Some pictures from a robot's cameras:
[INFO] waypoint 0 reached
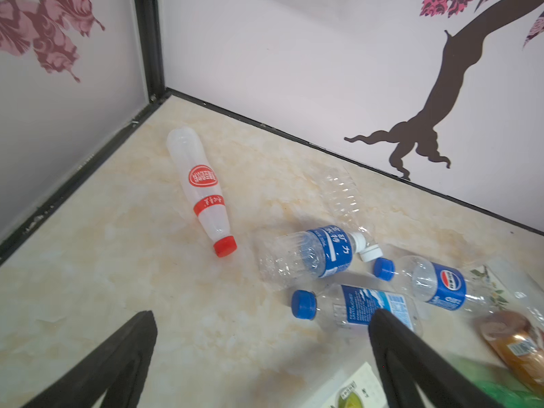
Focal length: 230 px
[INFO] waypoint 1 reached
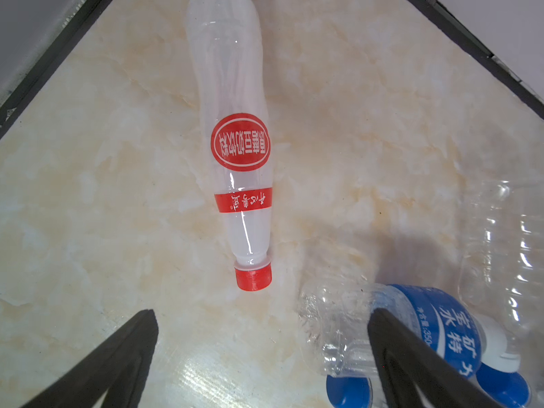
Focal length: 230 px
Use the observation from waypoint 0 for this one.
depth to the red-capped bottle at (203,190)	321 mm.
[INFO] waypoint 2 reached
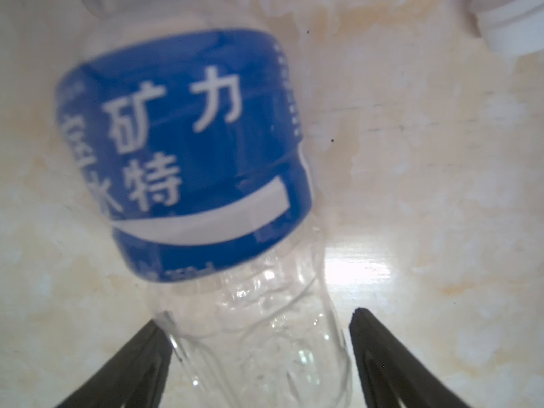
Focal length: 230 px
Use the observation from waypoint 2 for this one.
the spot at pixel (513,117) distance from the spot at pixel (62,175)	212 mm.
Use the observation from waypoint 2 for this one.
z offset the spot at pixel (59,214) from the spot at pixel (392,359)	45 mm.
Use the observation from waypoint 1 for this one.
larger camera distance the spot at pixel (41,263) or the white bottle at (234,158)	The spot at pixel (41,263).
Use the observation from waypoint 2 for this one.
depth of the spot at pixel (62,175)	109 mm.
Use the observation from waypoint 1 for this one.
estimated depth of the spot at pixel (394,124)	234 mm.
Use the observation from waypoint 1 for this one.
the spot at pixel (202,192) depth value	204 mm.
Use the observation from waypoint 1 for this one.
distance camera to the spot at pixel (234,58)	155 mm.
